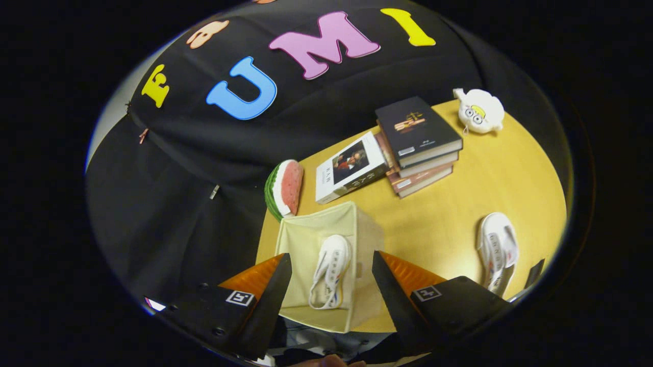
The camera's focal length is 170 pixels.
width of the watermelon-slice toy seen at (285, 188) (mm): 131
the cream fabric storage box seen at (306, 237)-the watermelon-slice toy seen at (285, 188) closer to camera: cream fabric storage box
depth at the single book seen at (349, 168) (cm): 48.8
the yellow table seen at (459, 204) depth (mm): 306
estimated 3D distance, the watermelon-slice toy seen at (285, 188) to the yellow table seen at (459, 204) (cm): 53.0
